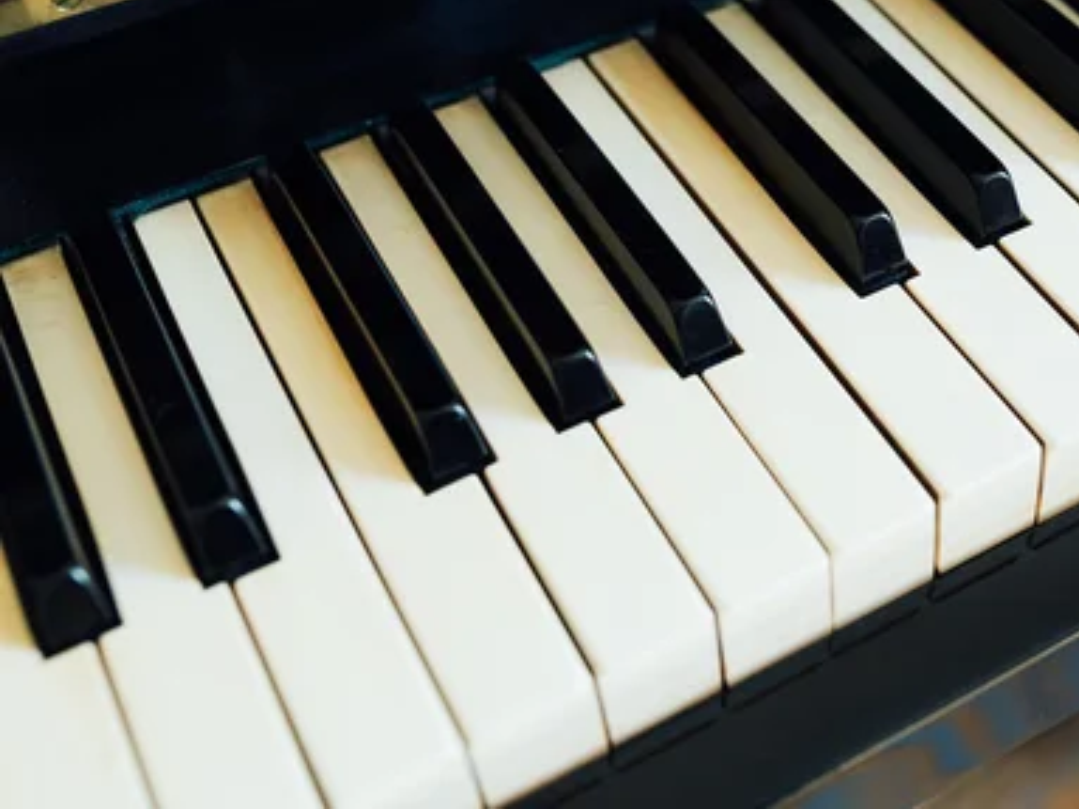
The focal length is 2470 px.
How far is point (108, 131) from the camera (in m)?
0.487
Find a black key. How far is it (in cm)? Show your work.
Location: (170, 407)
Endpoints: (91, 229), (240, 576)
Size in the image = sqrt((240 - 91)^2 + (576 - 229)^2) = 378 px
True size: about 7.0 cm
Depth = focal length * true size / size in the image = 2470 * 7.0 / 378 = 45.7 cm
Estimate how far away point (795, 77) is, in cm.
53.7
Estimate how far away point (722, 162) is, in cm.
51.9
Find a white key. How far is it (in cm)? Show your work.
Location: (564, 489)
Endpoints: (440, 116), (671, 714)
Size in the image = sqrt((671 - 440)^2 + (714 - 116)^2) = 641 px
True size: about 11.5 cm
Depth = focal length * true size / size in the image = 2470 * 11.5 / 641 = 44.3 cm
